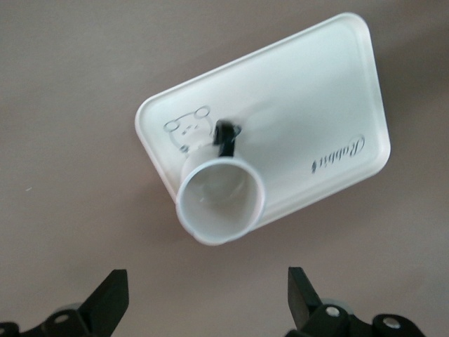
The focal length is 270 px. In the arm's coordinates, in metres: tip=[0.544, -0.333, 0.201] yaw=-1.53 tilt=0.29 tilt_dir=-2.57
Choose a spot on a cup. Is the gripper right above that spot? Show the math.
Cup: pixel (221, 199)
Spot straight below the gripper: (194, 167)
Gap right in the image ≈ 0.034 m
Gap up in the image ≈ -0.047 m
Image right, in the arm's axes = (cos(yaw), sin(yaw)) = (cos(-1.53), sin(-1.53)) = (0.041, -0.999)
Image up, in the arm's axes = (-sin(yaw), cos(yaw)) = (0.999, 0.041)
Move = gap right × image right + gap up × image up = 0.034 × (0.041, -0.999) + (-0.047) × (0.999, 0.041) = (-0.046, -0.036) m
Target = tip + move = (0.544, -0.333) + (-0.046, -0.036) = (0.498, -0.369) m
Length of the move = √((-0.046)² + (-0.036)²) = 0.058 m
Lined up (within 0.02 m)? 0.058 ≥ 0.02, so no
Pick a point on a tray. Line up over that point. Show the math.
Tray: pixel (337, 92)
Spot straight below the gripper: (194, 167)
Gap right in the image ≈ 0.192 m
Gap up in the image ≈ 0.089 m
Image right, in the arm's axes = (cos(yaw), sin(yaw)) = (cos(-1.53), sin(-1.53)) = (0.041, -0.999)
Image up, in the arm's axes = (-sin(yaw), cos(yaw)) = (0.999, 0.041)
Move = gap right × image right + gap up × image up = 0.192 × (0.041, -0.999) + 0.089 × (0.999, 0.041) = (0.097, -0.188) m
Target = tip + move = (0.544, -0.333) + (0.097, -0.188) = (0.641, -0.521) m
Length of the move = √(0.097² + (-0.188)²) = 0.212 m
Lined up already (within 0.02 m)? 0.212 ≥ 0.02, so no
